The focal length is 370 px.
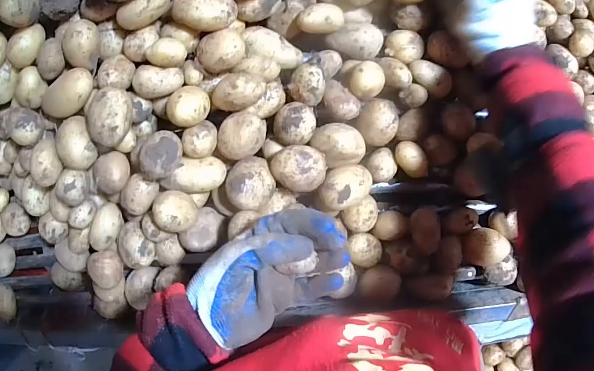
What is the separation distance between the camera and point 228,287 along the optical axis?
0.284m

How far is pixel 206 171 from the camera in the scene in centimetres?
38.2

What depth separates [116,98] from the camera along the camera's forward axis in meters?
0.313

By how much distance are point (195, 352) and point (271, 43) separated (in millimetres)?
313

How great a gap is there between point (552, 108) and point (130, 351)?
0.411 metres

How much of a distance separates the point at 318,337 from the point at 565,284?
0.647 feet

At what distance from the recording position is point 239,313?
0.989 feet

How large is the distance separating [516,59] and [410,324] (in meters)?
0.275

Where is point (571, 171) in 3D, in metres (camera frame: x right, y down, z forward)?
(0.192, -0.021, 0.215)

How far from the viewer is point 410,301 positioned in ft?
1.406

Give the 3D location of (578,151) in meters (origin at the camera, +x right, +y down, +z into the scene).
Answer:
(0.205, -0.037, 0.221)

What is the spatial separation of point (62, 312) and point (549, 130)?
0.634 m

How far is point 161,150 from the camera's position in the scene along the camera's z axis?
340 mm

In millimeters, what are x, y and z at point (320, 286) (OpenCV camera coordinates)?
(20, 90, 325)

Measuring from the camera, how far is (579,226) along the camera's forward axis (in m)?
0.193

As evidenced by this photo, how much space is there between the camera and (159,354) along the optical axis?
0.270 metres

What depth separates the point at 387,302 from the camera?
42.6cm

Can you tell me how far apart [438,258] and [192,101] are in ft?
1.069
